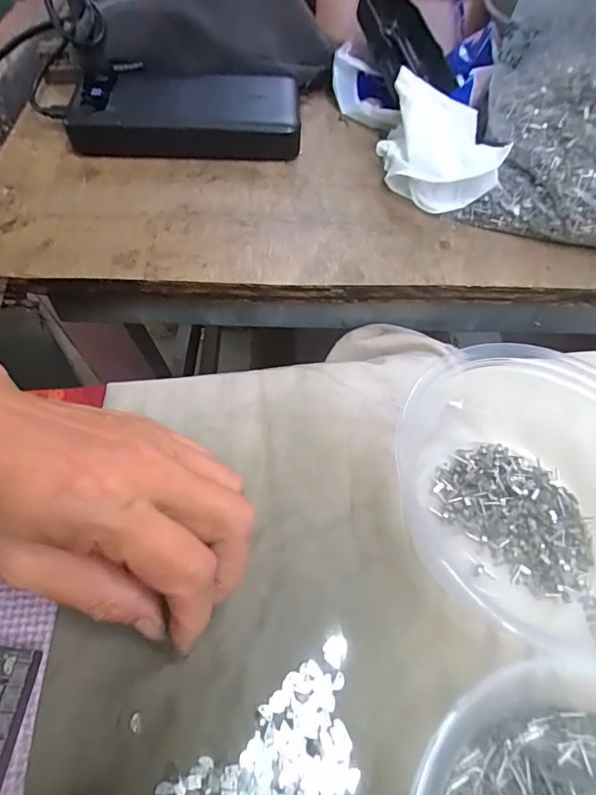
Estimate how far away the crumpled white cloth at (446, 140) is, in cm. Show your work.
Opposite edges: (395, 81), (511, 149)
True size ≈ 8.7 cm
Size in the image = √((511 - 395)² + (149 - 81)²) = 134 px
Focal length ≈ 480 px
Distance from the camera = focal length × true size / size in the image = 480 × 8.7 / 134 = 31.2 cm
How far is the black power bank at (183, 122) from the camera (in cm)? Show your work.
Opposite edges: (66, 116), (301, 122)
True size ≈ 16.6 cm
Size in the image = √((301 - 66)² + (122 - 116)²) = 235 px
Distance from the camera = focal length × true size / size in the image = 480 × 16.6 / 235 = 33.9 cm
